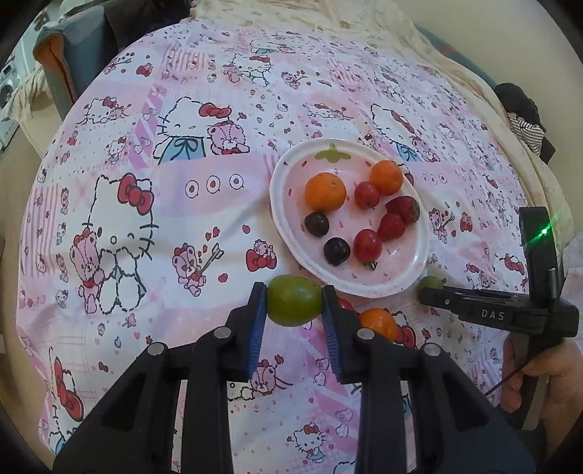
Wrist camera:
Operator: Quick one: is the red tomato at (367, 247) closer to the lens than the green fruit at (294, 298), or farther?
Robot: Farther
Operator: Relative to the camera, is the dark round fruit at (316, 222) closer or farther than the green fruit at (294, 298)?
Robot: Farther
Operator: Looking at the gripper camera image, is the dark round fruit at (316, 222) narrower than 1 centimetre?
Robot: No
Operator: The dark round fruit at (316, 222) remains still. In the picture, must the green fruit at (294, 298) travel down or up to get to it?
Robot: Up
